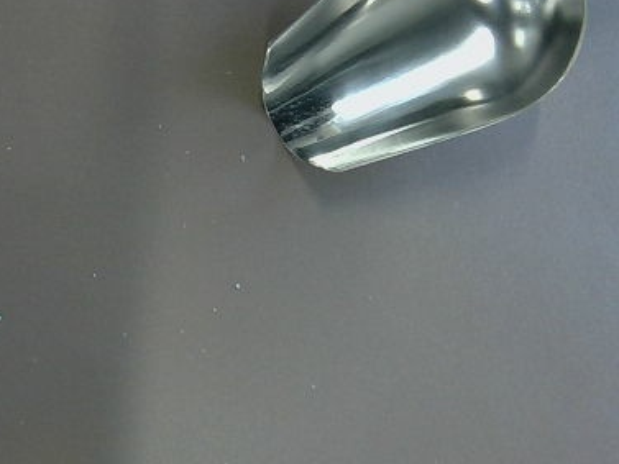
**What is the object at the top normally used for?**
Scooping up loose or dry material

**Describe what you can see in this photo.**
A shiny, curved scoop enters from the top edge, towards the right, with its open end pointing to the left. Below and around it is a plain grey surface dotted with a few tiny pale specks. The rest of the surface is empty.

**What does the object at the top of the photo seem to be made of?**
It seems to be made of polished metal.

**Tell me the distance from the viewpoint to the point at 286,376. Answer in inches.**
14.9

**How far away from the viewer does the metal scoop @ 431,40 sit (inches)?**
14.2

